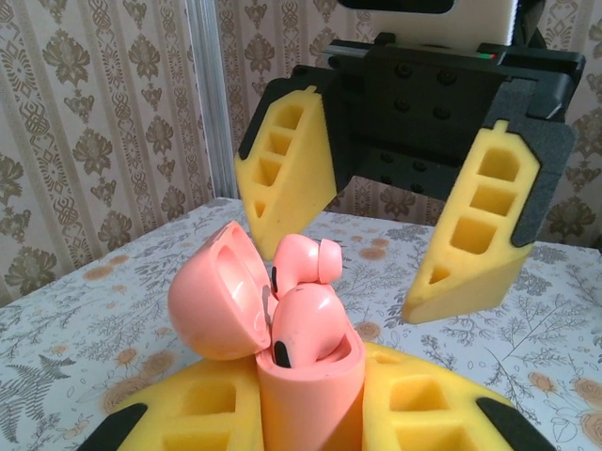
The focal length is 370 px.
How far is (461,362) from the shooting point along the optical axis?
35.1 centimetres

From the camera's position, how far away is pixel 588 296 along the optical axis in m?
0.44

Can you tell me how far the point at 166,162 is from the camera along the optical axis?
2.331ft

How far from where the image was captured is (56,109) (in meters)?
0.52

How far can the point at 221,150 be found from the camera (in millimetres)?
818

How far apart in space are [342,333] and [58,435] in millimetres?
343

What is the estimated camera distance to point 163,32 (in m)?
0.66

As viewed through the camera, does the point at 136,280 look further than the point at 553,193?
Yes

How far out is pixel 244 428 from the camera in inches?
2.24

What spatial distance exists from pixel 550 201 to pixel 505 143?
0.02 metres

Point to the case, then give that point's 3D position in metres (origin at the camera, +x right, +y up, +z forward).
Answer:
(310, 385), at (0.001, -0.027, 0.061)

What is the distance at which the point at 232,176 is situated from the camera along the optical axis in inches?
33.25

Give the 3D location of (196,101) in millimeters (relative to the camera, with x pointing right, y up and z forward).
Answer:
(-226, 262, 764)

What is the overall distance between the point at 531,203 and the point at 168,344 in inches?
15.09

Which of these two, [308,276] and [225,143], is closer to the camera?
[308,276]

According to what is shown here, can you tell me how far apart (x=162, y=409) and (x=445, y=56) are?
0.14m

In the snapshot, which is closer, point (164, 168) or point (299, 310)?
point (299, 310)

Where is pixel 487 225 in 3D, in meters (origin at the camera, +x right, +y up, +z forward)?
(0.053, 0.000, 0.104)
